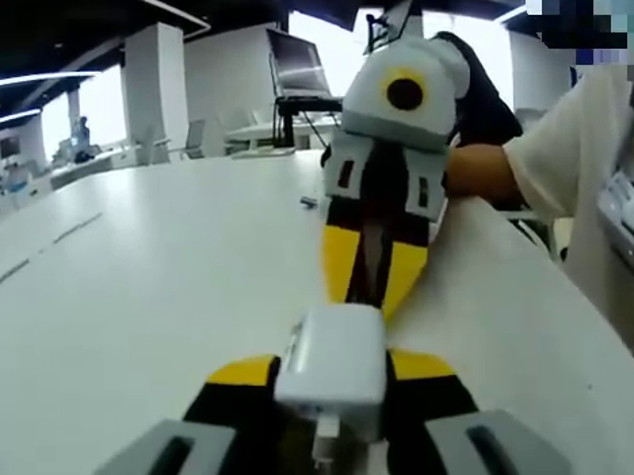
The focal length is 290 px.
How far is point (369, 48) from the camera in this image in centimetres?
149.0

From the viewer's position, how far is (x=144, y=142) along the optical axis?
2434 millimetres

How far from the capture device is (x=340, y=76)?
402.4 centimetres

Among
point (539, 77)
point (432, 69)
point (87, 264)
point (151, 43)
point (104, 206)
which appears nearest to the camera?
point (432, 69)

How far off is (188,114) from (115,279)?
5350 millimetres

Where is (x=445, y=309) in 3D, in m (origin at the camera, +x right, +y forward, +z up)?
(0.076, 0.155, -0.044)

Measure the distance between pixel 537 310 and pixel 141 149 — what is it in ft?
10.377

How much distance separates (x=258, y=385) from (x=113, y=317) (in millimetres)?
146

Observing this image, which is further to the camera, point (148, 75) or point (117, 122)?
point (117, 122)

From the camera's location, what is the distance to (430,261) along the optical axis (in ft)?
0.672

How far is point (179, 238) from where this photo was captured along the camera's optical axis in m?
0.274

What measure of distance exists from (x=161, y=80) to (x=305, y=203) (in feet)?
14.349

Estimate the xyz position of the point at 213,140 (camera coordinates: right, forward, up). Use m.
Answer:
(-1.537, 3.848, 1.417)

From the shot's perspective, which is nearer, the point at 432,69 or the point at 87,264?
the point at 432,69

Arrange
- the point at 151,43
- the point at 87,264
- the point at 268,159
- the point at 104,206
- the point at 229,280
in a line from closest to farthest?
the point at 229,280
the point at 87,264
the point at 104,206
the point at 268,159
the point at 151,43

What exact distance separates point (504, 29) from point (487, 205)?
5.676 meters

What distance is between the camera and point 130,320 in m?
0.157

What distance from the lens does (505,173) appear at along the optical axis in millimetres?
318

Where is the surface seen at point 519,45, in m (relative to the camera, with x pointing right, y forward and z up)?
(3.699, 3.325, 3.467)

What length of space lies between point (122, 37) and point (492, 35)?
639.4 centimetres

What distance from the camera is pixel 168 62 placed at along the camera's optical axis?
336.6 centimetres

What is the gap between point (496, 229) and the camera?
241 millimetres

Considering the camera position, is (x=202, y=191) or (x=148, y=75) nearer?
(x=202, y=191)
